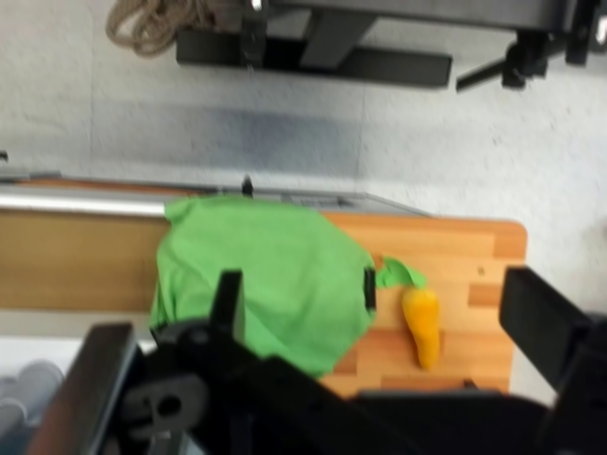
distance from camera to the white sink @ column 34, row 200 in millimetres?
548 millimeters.
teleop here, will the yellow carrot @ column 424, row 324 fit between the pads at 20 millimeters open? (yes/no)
No.
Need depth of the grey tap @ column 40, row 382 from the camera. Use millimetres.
543 millimeters.
